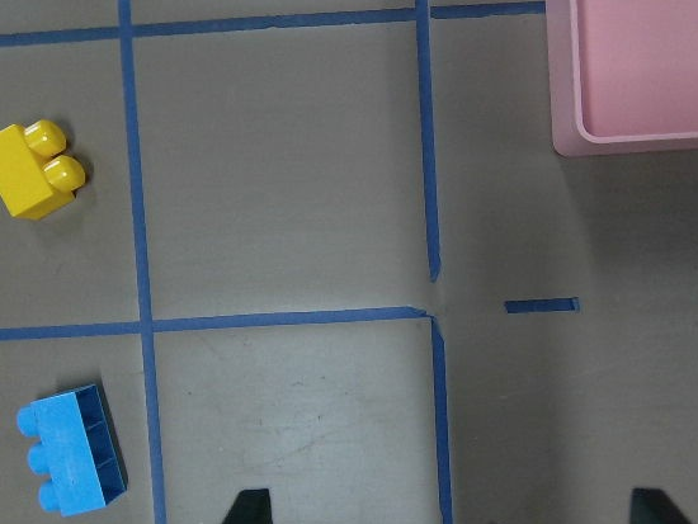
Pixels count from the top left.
Give me the range from the camera to the blue block at pixel column 74, row 452. Tell me briefly. 18.1 inches or so.
How long does the blue block at pixel column 74, row 452 measure from end to end? Tell me briefly. I'd say 3.7 inches.
